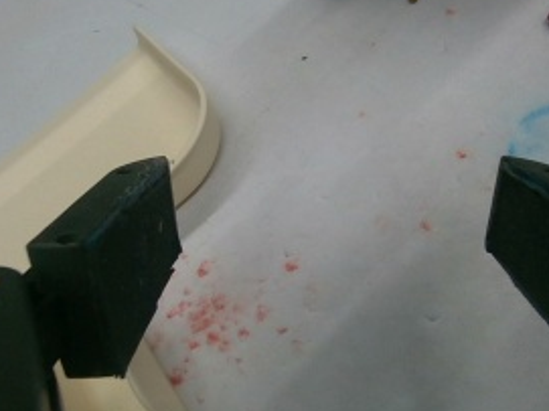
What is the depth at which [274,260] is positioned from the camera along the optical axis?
0.492ft

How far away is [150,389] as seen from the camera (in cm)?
13.5

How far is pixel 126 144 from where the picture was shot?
7.94 inches

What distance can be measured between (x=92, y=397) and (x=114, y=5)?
22.5 centimetres

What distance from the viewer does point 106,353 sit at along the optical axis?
0.078 meters

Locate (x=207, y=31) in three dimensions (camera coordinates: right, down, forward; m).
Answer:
(-0.033, -0.088, 0.226)

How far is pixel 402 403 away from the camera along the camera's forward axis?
11.5cm

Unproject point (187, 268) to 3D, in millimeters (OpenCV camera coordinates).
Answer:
(-31, 23, 160)

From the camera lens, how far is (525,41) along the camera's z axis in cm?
15.8

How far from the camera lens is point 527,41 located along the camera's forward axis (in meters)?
0.158

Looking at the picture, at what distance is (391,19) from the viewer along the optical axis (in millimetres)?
187

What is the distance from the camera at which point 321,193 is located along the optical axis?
15.7cm

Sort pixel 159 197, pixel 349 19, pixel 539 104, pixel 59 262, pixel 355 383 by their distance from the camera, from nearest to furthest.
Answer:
pixel 59 262 < pixel 159 197 < pixel 355 383 < pixel 539 104 < pixel 349 19

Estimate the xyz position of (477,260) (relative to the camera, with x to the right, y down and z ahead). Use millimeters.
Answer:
(61, 16, 126)

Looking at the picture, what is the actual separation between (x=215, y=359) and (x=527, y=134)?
0.126m

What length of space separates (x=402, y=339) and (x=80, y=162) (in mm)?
160

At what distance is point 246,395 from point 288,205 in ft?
0.212

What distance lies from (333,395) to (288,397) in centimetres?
1.3

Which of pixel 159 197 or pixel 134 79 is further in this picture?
pixel 134 79

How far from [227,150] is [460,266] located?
101 millimetres

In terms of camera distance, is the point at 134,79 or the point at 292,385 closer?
the point at 292,385

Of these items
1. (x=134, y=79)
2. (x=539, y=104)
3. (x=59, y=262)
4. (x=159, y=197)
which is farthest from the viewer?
(x=134, y=79)

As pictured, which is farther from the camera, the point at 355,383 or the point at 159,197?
the point at 355,383
